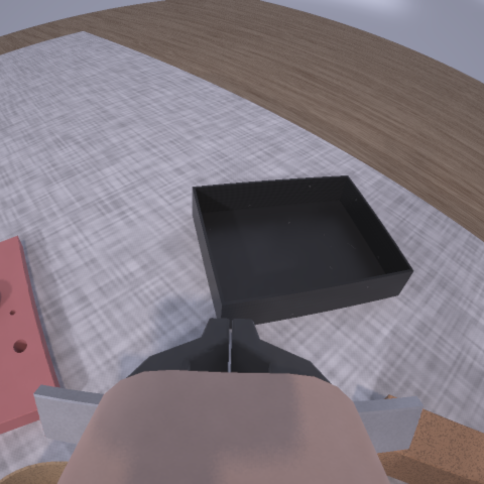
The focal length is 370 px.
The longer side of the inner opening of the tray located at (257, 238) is 14 centimeters.
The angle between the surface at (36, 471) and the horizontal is 86 degrees.
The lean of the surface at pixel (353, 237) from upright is 90 degrees.
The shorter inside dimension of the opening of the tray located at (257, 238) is 11 centimeters.
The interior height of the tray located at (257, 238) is 3 centimeters.
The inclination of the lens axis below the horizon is 45 degrees.
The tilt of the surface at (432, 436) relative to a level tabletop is 0 degrees.
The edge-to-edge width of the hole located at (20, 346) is 1 centimeter.
